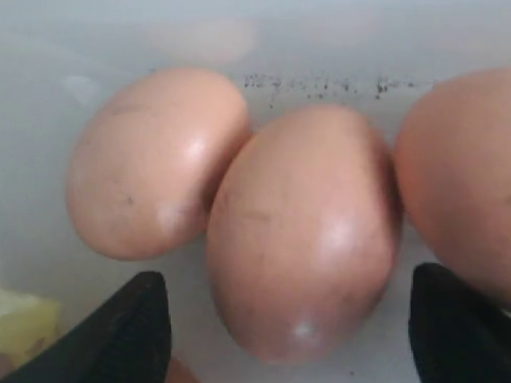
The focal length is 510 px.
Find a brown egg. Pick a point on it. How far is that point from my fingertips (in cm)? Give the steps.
Where the fingertips would meet: pixel (289, 306), depth ≈ 12.0 cm
Brown egg: pixel (303, 229), depth ≈ 9.7 cm
Ahead = object depth − fingertip depth = 9.7 − 12.0 = -2.3 cm
Right of the fingertips ≈ 0.2 cm
Down from the fingertips ≈ -2.1 cm
Distance = √(ahead² + right² + down²) = √((-2.3)² + 0.2² + (-2.1)²) = 3.1 cm
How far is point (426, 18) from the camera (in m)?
0.135
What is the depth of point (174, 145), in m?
0.116
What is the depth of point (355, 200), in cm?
10.0
